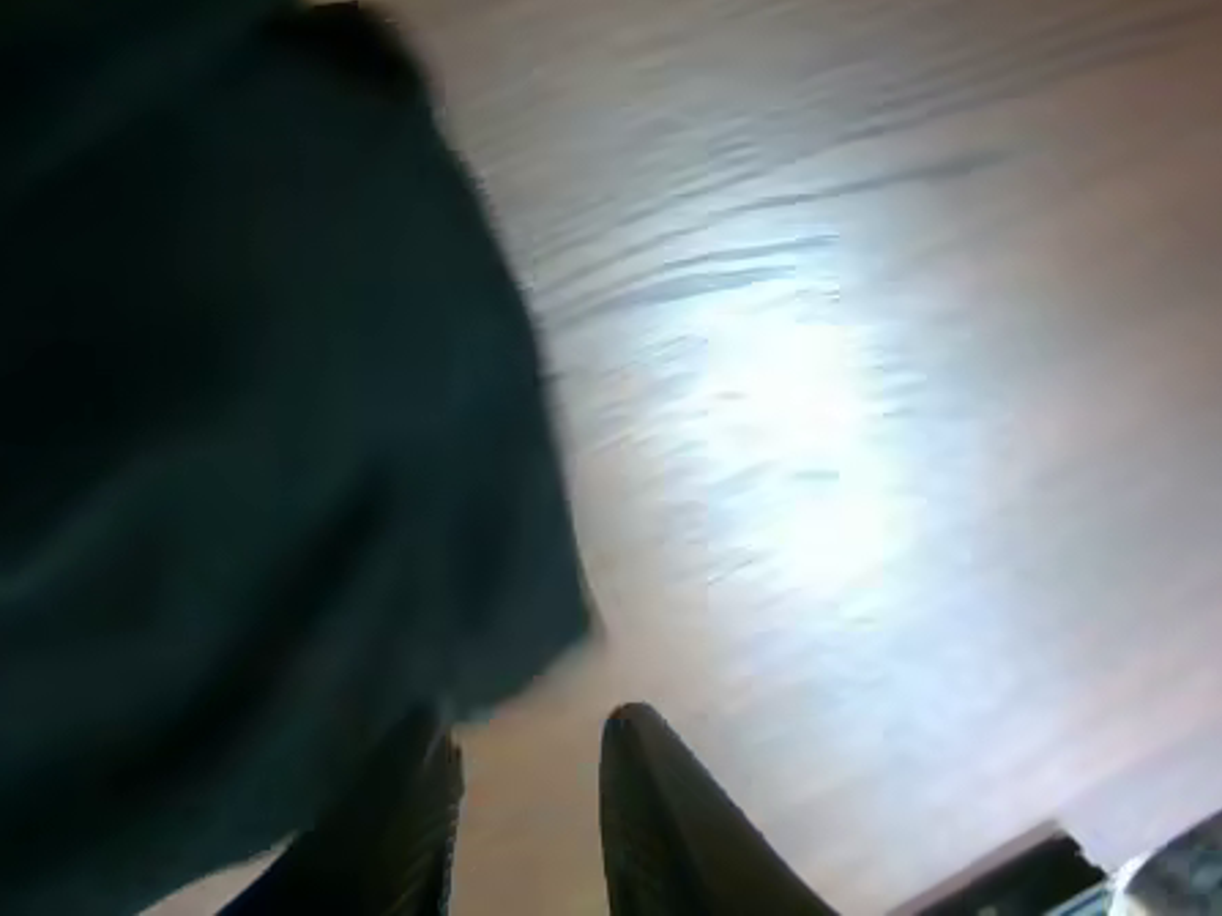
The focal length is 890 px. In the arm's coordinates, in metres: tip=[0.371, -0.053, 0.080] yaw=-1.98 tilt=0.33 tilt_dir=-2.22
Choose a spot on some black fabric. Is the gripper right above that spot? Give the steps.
Black fabric: at (42, 343)
Where the gripper would land: (382, 398)
Gap right in the picture ≈ -0.054 m
Gap up in the picture ≈ 0.018 m
Picture right, in the arm's axes = (cos(yaw), sin(yaw)) = (cos(-1.98), sin(-1.98)) = (-0.398, -0.917)
Picture up, in the arm's axes = (-sin(yaw), cos(yaw)) = (0.917, -0.398)
Move = gap right × picture right + gap up × picture up = -0.054 × (-0.398, -0.917) + 0.018 × (0.917, -0.398) = (0.038, 0.042) m
Goal = tip + move = (0.371, -0.053) + (0.038, 0.042) = (0.409, -0.011) m
Distance to move = √(0.038² + 0.042²) = 0.057 m
Lined up (within 0.02 m)? 0.057 ≥ 0.02, so no
